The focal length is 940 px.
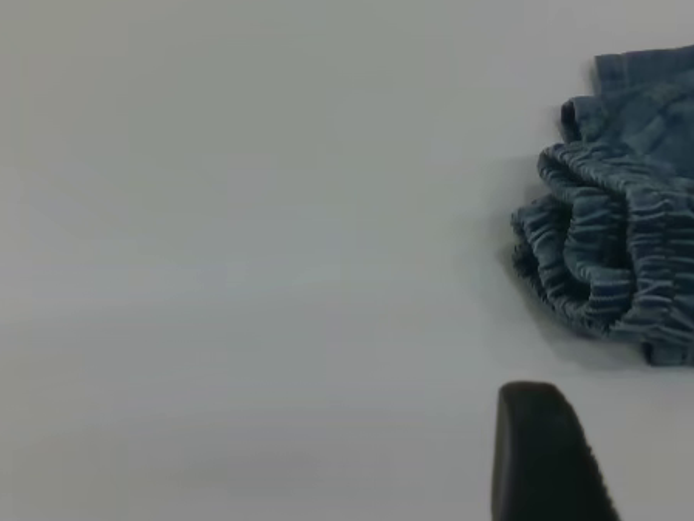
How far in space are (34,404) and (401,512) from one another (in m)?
0.184

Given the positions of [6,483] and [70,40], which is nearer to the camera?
[6,483]

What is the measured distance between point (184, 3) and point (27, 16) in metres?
0.103

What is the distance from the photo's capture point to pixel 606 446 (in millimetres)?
472

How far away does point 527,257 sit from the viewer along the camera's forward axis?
1.707ft

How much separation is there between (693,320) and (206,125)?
0.299 meters

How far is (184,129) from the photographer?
0.575 m

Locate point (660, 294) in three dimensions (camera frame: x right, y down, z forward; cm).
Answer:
(15.1, 1.6, 46.0)

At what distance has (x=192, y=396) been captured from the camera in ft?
1.543

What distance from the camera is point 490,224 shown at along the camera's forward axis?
546 millimetres

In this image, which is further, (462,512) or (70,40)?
(70,40)

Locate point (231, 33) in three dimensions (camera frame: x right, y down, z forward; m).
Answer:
(-0.077, -0.152, 0.627)

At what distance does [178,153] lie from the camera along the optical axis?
56.2 cm

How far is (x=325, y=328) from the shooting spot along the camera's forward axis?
19.56 inches

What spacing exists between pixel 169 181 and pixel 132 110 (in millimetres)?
64

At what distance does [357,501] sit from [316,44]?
1.035 feet

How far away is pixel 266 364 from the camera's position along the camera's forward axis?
18.99 inches

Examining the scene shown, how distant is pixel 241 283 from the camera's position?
0.510 m

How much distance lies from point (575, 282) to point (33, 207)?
0.986ft

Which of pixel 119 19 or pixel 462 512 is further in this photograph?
pixel 119 19

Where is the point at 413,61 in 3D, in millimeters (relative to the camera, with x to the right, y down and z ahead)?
(44, -131, 620)
